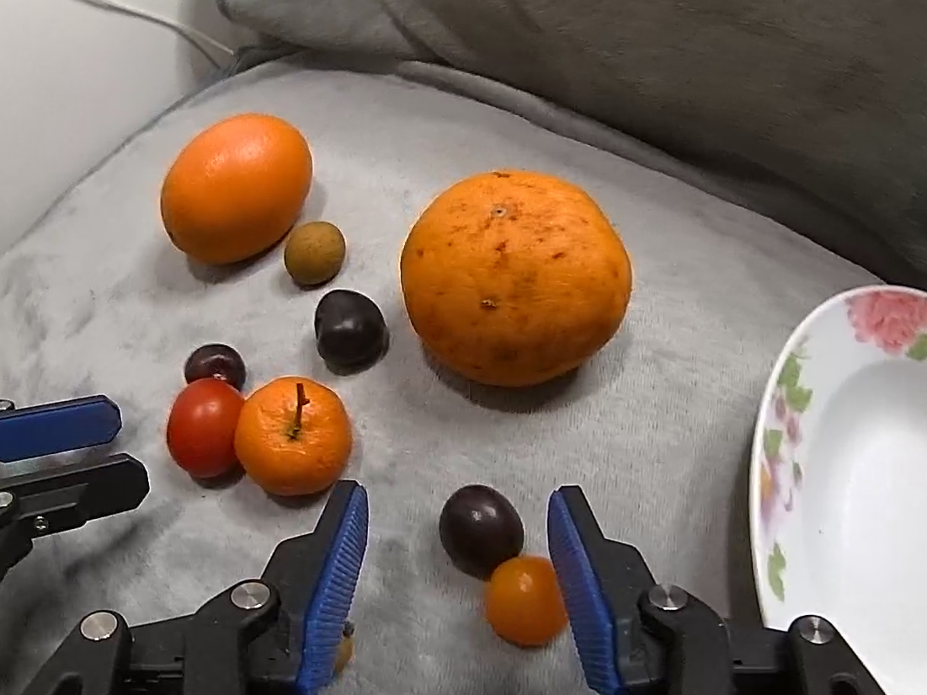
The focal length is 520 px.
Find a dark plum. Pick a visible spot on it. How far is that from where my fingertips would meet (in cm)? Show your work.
Where the fingertips would meet: at (456, 508), depth ≈ 12.9 cm
Dark plum: at (481, 530), depth ≈ 13.1 cm
Forward = object depth - fingertip depth = 13.1 - 12.9 = 0.2 cm
Right of the fingertips ≈ 0.7 cm
Down from the fingertips ≈ 0.7 cm
Distance = √(forward² + right² + down²) = √(0.2² + 0.7² + 0.7²) = 1.0 cm
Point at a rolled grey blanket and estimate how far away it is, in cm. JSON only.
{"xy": [702, 3], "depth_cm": 15.4}
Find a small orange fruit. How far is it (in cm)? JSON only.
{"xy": [525, 601], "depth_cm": 11.6}
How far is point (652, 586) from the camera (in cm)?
7.7
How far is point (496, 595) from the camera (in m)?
0.120
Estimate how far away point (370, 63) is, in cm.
32.0
